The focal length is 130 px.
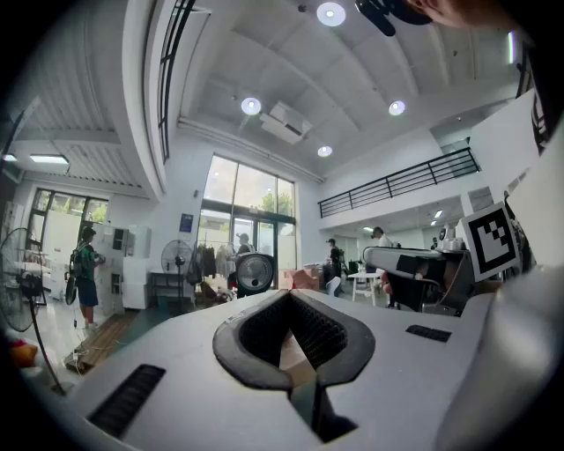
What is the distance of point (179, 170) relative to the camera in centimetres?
287.0

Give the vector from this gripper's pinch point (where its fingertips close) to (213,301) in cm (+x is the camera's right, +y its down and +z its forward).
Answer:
(-171.8, 175.9, 254.9)

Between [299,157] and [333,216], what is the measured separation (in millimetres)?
3066

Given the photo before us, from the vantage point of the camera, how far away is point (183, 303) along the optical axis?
2220 mm

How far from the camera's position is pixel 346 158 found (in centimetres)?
533.6

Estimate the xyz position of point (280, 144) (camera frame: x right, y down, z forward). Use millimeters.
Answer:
(-243, -3308, 5039)

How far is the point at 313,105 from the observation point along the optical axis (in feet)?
11.445

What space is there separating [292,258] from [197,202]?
3695 millimetres

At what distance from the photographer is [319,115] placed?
12.691 ft

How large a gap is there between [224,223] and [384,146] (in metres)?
6.413

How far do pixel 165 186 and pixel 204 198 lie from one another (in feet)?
3.687

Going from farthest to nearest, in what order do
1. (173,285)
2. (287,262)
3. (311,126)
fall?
(287,262) → (311,126) → (173,285)

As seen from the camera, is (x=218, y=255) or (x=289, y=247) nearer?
(x=218, y=255)

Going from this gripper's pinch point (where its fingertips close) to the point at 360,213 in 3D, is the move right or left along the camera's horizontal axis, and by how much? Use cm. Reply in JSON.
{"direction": "right", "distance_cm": 272.5}

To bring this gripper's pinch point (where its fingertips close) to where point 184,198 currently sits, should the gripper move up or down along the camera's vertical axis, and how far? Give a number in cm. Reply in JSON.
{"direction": "up", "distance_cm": 72.3}

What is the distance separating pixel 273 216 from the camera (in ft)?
15.872

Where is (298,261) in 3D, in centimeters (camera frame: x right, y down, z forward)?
(44.8, 139.2, 497.9)

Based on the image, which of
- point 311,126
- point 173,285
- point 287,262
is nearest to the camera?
point 173,285

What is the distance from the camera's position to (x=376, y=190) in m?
4.161

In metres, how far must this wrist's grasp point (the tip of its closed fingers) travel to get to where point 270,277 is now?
0.828

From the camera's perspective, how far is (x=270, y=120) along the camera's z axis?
135.40 inches

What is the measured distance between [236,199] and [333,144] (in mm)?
4536

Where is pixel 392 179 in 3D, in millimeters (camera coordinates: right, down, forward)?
(3630, -1564, 3746)

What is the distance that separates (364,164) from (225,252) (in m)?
5.842

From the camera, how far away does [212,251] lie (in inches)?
112.89

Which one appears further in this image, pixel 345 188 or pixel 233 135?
pixel 345 188

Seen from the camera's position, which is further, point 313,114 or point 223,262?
point 313,114
